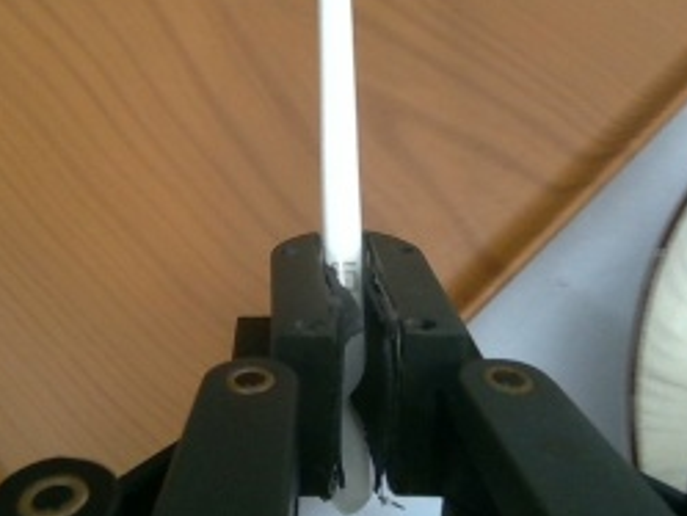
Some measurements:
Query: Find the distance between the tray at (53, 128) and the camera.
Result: Approximately 0.163m.
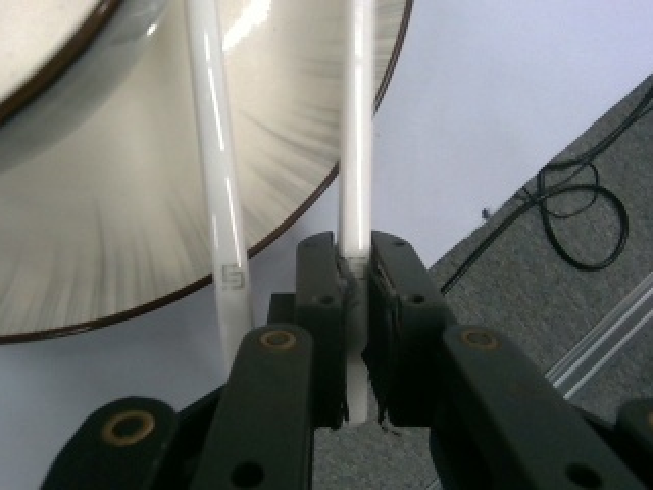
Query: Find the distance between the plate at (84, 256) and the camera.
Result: Approximately 0.103m.
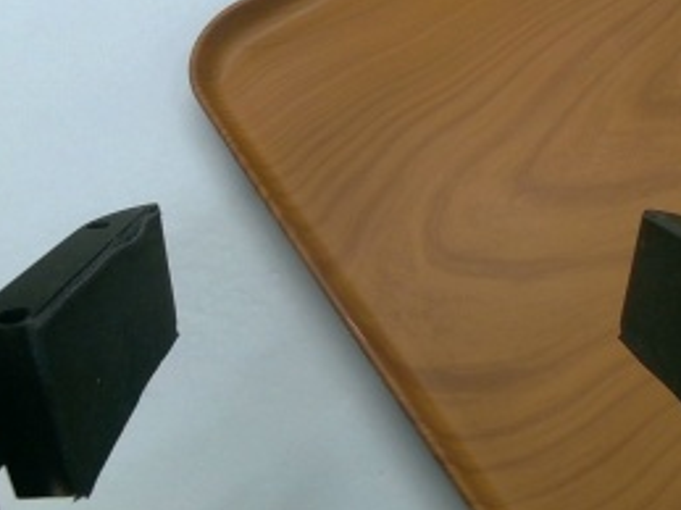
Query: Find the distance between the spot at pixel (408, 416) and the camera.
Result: Approximately 0.154m.
